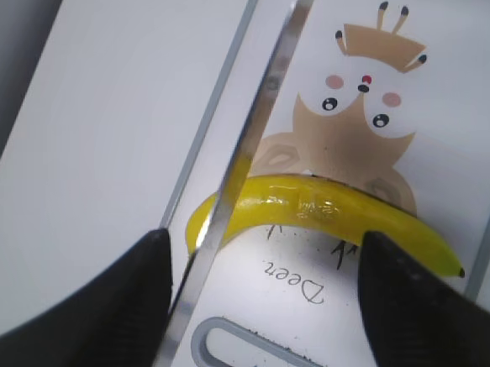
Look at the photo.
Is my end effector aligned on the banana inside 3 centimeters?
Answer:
No.
